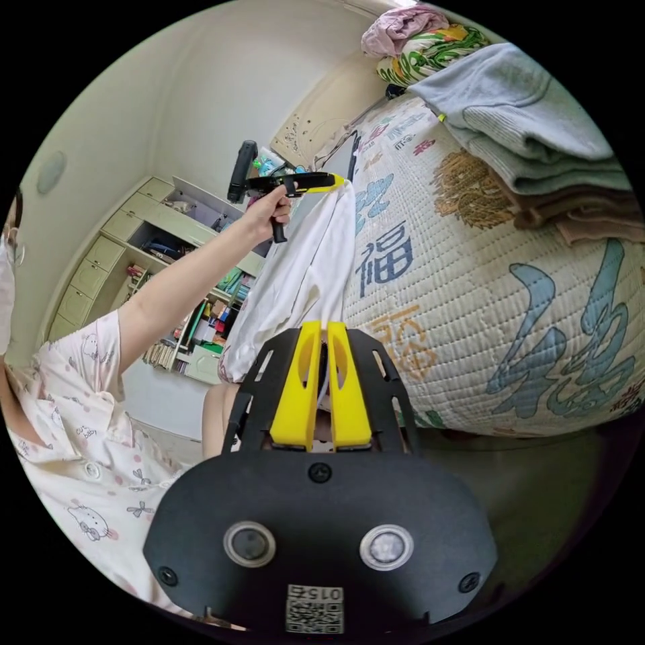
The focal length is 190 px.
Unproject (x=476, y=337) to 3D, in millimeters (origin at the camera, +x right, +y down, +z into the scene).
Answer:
(133, 9, 132)

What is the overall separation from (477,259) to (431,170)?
0.22 meters

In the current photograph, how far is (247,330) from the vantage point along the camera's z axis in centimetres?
56.8

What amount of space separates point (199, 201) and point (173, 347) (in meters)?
2.90

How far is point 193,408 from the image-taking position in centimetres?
302.9

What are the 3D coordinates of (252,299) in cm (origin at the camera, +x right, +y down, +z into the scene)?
(-27.3, -11.0, 74.3)

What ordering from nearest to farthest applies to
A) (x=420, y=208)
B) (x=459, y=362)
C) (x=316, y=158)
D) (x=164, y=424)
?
1. (x=459, y=362)
2. (x=420, y=208)
3. (x=316, y=158)
4. (x=164, y=424)

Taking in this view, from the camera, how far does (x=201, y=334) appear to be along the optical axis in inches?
118.84

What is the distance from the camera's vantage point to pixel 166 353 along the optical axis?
2.39 meters

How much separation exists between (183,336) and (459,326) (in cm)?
340.7

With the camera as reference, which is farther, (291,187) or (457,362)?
(291,187)

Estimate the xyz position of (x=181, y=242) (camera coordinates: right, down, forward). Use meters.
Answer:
(-2.539, -1.541, 2.755)

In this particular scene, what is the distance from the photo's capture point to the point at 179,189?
2.62 meters

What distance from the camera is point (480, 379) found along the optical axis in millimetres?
130

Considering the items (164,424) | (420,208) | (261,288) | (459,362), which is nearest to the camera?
(459,362)

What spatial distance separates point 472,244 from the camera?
140 mm

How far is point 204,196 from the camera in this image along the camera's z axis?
9.214 feet

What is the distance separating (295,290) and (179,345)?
310.2cm

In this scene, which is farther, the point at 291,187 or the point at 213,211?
the point at 213,211

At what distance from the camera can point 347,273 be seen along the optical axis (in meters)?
0.28

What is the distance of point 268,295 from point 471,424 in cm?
50.6

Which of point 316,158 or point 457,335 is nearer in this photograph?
point 457,335

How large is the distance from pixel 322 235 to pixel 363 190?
178mm
